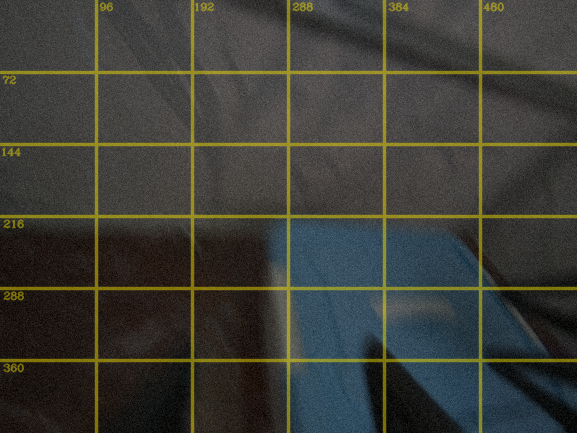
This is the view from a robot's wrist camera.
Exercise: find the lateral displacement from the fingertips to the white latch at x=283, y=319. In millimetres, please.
6 to the right
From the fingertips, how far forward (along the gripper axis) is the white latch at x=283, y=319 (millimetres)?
104
